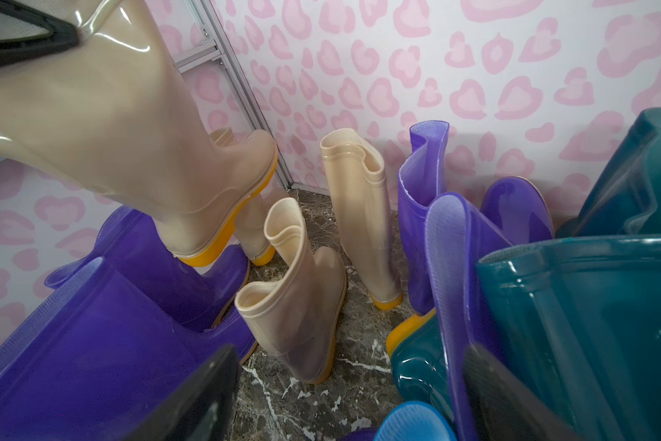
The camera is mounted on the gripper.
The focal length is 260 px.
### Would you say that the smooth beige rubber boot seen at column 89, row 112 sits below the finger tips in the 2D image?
no

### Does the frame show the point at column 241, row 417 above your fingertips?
no

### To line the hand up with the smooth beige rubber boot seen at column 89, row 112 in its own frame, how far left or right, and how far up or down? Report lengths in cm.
left 22.4 centimeters; up 5.8 centimeters

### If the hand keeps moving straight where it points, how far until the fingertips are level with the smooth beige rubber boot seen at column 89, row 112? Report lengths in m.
0.168 meters

